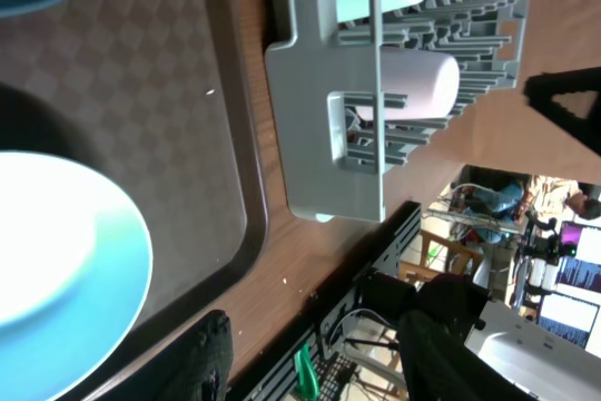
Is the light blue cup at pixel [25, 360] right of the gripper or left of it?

Left.

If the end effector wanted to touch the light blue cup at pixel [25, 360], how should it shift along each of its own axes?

Left 0.145 m; down 0.079 m; forward 0.056 m.

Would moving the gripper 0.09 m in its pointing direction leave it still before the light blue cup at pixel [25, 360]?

No.

